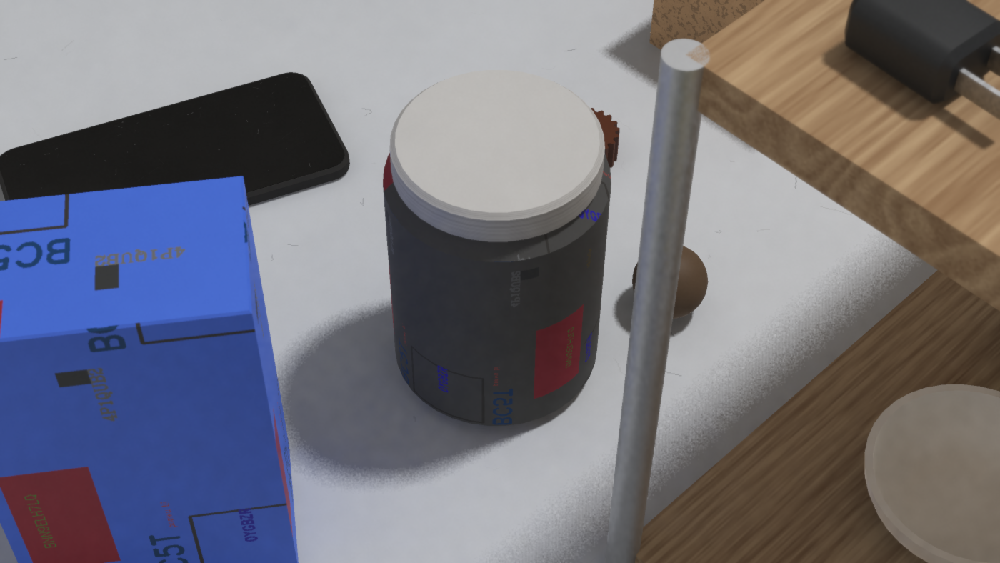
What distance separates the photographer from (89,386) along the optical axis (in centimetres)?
48.5

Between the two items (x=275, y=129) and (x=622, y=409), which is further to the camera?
(x=275, y=129)

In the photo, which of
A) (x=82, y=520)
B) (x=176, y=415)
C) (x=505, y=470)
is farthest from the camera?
(x=505, y=470)

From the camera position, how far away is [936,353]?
64.1cm

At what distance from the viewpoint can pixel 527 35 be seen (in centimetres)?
79.6

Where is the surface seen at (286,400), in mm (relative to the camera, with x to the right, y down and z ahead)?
(-89, 49, 643)

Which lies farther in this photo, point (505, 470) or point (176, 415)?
point (505, 470)

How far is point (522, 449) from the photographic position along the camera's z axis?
627 millimetres

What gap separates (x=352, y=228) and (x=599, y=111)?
131mm

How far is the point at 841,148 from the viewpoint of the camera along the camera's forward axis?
1.235 ft

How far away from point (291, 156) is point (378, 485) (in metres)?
0.184

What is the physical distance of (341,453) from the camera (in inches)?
24.64

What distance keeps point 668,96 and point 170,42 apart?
448 mm

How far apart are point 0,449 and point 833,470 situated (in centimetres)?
31.0

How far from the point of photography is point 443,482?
2.024ft

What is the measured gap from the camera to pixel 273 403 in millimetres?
542

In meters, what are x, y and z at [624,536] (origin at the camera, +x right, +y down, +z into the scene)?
(0.046, 0.093, 0.565)
